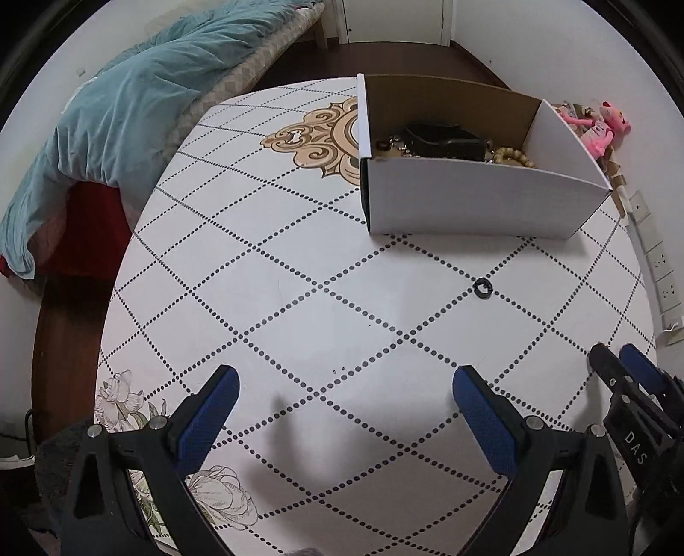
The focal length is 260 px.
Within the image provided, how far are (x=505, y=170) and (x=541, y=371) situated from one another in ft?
0.420

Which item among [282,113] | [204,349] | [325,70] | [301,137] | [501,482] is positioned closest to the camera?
[501,482]

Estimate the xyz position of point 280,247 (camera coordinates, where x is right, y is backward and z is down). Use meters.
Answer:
(-0.047, -0.186, -0.031)

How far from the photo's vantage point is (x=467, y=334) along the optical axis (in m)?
0.149

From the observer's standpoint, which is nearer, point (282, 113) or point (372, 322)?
point (372, 322)

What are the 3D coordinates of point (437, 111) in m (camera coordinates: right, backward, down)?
(0.083, -0.183, -0.160)

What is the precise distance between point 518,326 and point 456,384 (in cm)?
7.1

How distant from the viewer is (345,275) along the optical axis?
172 mm

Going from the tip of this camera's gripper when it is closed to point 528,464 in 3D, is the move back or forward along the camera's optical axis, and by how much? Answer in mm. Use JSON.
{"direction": "back", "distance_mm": 85}

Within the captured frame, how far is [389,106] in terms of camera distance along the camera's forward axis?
185 mm

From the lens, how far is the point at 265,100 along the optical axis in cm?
28.6

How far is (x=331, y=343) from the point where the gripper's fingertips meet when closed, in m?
0.027

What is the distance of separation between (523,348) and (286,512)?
0.607 ft

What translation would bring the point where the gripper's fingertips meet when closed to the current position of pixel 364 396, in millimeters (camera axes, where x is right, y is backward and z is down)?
(12, -12, 26)

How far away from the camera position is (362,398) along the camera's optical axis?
0.142 meters

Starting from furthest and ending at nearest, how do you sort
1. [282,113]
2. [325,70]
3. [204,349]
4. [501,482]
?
[325,70] → [282,113] → [204,349] → [501,482]

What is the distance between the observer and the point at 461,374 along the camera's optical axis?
109mm

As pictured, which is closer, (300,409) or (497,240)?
(300,409)

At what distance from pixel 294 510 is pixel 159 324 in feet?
0.560

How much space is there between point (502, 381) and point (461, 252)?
0.300 feet

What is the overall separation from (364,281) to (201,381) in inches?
5.16

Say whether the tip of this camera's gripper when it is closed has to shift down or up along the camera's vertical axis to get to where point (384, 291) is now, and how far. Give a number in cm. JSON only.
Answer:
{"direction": "up", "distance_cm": 3.4}

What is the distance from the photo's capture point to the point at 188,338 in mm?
167

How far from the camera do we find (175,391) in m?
0.152

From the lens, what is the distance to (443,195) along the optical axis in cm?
13.6

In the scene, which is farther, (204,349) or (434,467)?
(204,349)

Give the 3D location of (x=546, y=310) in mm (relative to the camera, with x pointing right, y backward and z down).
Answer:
(144, -146, 14)
